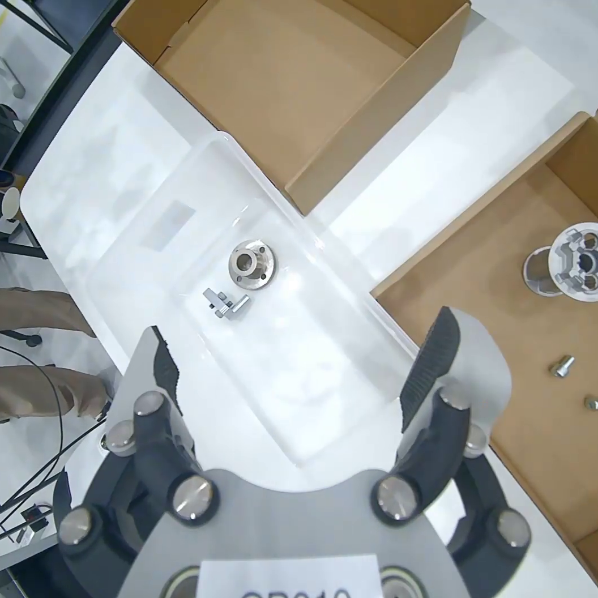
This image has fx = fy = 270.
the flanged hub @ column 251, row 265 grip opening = 0.056 m
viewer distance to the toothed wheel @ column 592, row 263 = 0.182 m
